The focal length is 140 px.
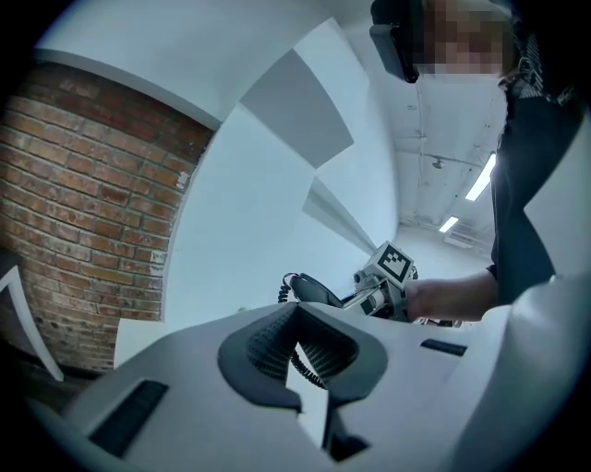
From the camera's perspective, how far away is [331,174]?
73.2cm

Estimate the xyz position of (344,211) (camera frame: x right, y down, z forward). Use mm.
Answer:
(384, -191, 1034)

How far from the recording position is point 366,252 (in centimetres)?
228.5

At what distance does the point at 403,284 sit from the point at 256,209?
428mm

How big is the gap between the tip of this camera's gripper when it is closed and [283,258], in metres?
0.49

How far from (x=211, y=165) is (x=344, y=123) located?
1.504ft

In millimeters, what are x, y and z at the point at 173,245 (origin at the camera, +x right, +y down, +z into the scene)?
(-324, 25, 303)

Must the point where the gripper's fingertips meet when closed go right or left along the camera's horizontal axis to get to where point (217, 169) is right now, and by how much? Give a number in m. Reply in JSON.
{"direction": "left", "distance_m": 0.216}

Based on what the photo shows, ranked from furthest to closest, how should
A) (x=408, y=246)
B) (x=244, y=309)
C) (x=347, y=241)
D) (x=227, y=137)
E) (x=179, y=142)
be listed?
(x=408, y=246) > (x=347, y=241) > (x=244, y=309) > (x=179, y=142) > (x=227, y=137)

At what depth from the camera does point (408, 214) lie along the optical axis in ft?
11.95

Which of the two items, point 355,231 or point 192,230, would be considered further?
point 355,231

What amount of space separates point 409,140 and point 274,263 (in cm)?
249.0

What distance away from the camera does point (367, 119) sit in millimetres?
927

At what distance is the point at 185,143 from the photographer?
14.10 inches

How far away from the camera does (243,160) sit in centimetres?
36.6

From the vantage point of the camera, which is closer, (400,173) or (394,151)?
(394,151)

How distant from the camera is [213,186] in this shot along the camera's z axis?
1.095 ft

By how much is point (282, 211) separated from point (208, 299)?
0.41 m

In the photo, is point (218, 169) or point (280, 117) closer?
point (218, 169)

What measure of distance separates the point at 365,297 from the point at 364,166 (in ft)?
3.93

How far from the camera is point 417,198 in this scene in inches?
111.30

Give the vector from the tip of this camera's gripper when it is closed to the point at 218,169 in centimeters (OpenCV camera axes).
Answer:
(-21.4, -23.4, 21.7)

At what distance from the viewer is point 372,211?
4.852ft

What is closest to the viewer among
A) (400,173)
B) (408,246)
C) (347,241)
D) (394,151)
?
(347,241)

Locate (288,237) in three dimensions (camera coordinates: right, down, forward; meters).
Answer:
(-0.027, 0.005, 0.585)

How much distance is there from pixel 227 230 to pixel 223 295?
0.23m

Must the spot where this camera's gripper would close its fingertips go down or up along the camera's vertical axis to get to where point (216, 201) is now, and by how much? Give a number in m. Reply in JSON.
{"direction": "up", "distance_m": 0.150}
